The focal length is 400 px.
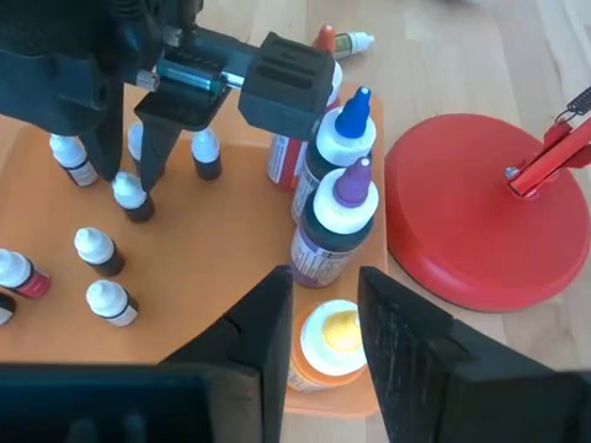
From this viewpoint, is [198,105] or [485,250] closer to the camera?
[198,105]

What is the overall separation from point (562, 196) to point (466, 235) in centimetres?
8.3

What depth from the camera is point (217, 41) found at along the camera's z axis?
168mm

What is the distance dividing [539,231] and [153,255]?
0.252 m

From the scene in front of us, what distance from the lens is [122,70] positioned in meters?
0.118

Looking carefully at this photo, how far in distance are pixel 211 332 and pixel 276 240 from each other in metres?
0.200

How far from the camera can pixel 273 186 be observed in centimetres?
28.4

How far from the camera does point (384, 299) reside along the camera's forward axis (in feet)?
0.272

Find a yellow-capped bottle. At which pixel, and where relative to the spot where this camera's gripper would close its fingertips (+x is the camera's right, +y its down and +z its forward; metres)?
(334, 335), offset (0.007, 0.023, 0.035)

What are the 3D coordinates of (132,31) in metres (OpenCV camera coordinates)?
(-0.048, -0.055, 0.114)

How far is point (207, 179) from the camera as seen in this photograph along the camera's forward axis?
275 millimetres

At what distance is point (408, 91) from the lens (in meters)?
0.340

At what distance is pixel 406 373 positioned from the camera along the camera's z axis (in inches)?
2.84

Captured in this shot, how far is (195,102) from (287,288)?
11.6 cm

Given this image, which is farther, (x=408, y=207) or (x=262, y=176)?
(x=262, y=176)

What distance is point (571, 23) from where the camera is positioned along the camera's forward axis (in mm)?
407

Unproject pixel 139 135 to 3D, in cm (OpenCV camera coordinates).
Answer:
(-9.3, -5.1, 23.4)

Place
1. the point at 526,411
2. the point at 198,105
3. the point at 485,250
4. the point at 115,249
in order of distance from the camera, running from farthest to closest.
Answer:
the point at 485,250 > the point at 115,249 > the point at 198,105 > the point at 526,411
